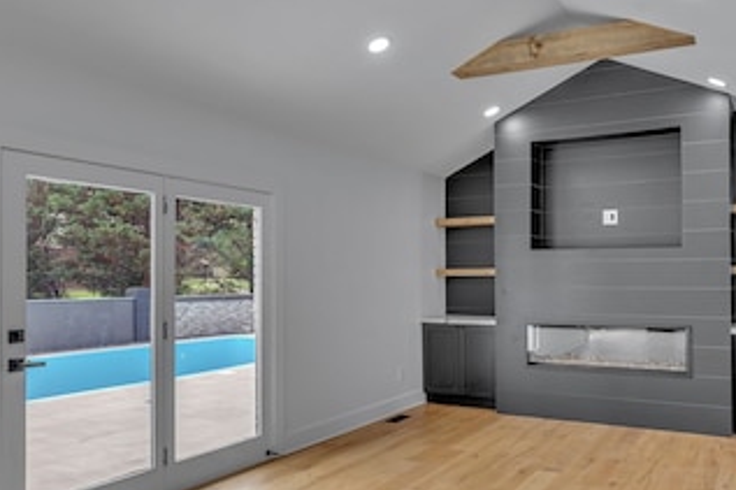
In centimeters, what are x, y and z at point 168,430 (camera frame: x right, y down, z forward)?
(-118, 115, 416)

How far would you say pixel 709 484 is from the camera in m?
3.72

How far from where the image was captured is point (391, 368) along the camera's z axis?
6228mm

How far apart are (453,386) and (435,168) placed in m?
2.24

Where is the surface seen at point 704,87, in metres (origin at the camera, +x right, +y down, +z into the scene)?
(2.77, -1.30, 5.09)

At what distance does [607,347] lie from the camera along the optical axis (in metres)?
5.62

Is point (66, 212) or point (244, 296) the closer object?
point (66, 212)

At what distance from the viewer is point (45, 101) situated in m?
3.68

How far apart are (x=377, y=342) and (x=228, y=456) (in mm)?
1913

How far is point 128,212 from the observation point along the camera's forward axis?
4071mm

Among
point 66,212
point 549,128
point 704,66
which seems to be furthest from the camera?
point 549,128

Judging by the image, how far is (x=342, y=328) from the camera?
5.62m

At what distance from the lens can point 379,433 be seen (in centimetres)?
548

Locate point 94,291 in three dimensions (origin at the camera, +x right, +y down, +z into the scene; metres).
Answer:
(-1.45, 0.28, 3.87)

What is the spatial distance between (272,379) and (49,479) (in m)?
1.62

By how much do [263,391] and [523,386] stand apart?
2.42 m

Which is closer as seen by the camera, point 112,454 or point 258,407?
point 112,454

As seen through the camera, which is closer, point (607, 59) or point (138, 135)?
point (138, 135)

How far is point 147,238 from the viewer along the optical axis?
4172 mm

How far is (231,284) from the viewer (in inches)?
186

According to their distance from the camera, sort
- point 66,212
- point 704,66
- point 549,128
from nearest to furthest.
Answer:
point 66,212 < point 704,66 < point 549,128

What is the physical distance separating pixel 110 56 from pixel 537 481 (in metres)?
3.46

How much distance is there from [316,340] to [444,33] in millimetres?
2524
